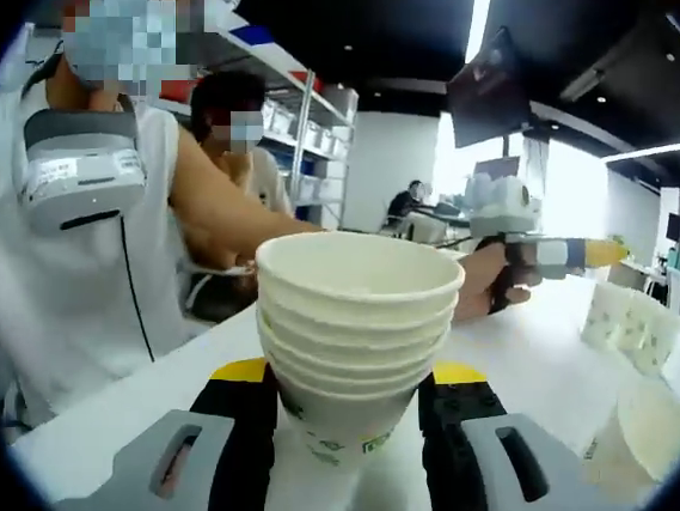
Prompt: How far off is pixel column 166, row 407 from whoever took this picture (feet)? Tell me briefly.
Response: Roughly 0.4 feet.

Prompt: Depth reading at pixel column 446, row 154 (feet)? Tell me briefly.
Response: The camera is 13.4 feet from pixel column 446, row 154.

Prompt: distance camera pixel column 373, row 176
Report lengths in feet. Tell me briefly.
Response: About 15.2 feet.

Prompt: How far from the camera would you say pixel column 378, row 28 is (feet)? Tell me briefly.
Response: The camera is 6.4 feet from pixel column 378, row 28.

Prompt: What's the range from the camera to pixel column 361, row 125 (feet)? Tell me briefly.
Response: Around 15.0 feet.

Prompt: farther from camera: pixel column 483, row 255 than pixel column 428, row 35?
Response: No.

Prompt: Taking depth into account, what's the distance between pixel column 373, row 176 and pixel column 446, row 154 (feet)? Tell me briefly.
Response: Straight line: 4.8 feet.

